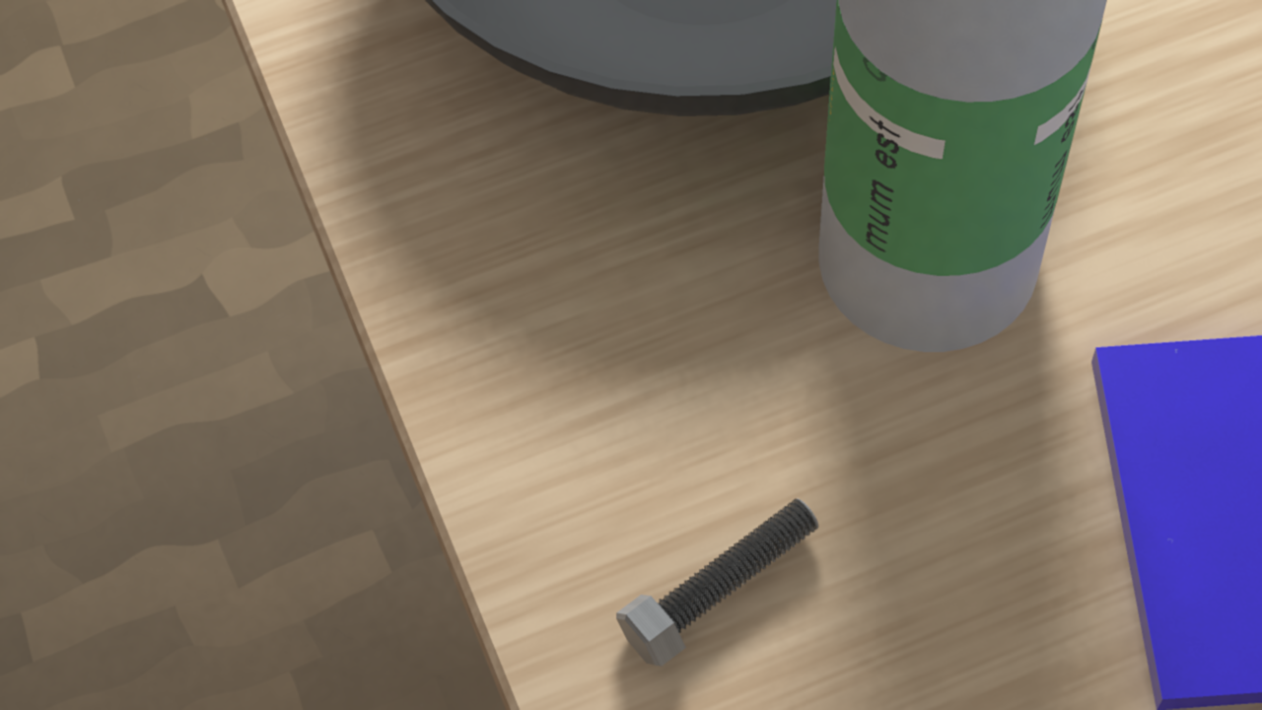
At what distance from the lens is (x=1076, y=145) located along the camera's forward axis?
605mm

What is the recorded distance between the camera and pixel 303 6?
0.64 m

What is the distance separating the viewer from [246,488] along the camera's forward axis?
156.6cm

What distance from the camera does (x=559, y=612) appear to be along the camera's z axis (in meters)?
0.54

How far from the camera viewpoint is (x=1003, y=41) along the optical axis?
0.46 metres

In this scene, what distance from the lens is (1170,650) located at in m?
0.53

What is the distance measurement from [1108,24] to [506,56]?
181mm

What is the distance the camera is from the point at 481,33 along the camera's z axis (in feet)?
1.87

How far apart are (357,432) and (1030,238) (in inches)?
42.95

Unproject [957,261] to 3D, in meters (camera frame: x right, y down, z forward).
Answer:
(0.081, -0.023, 0.534)

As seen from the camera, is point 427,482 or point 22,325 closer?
point 427,482

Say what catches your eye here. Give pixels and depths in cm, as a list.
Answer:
- bolt [711, 585]: 53.3 cm

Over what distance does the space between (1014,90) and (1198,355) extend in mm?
126

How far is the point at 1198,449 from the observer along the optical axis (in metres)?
0.55

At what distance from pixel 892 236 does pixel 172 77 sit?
130.5 cm

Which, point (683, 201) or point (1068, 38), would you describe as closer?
point (1068, 38)

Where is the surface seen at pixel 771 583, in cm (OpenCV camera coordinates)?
(3.6, 5.8, 54.6)

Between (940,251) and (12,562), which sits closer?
(940,251)
